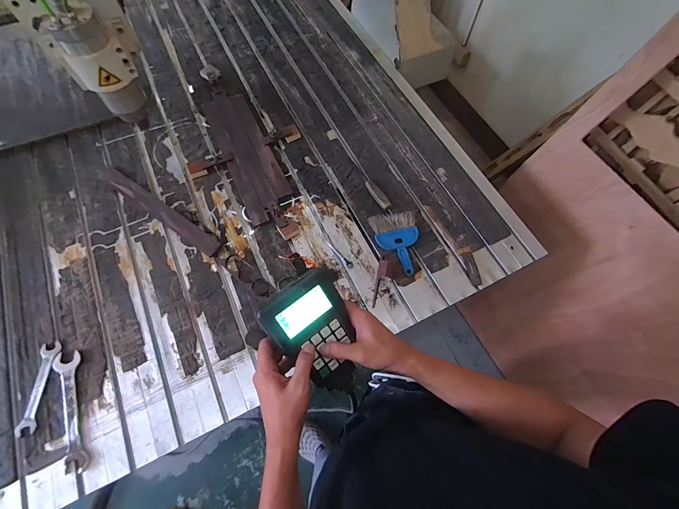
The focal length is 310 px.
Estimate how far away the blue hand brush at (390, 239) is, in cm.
85.7
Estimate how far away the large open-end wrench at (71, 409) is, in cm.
67.4
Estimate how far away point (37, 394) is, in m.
0.685
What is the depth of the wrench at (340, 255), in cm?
84.7
